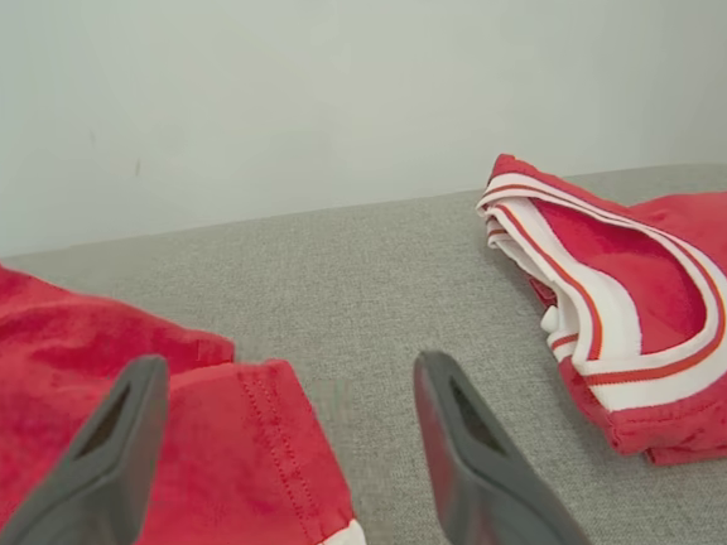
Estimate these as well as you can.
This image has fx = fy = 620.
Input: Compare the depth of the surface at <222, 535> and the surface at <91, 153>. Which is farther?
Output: the surface at <91, 153>
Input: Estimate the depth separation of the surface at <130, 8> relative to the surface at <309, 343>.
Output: 269 mm
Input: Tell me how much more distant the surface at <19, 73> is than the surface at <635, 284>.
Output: 304 mm
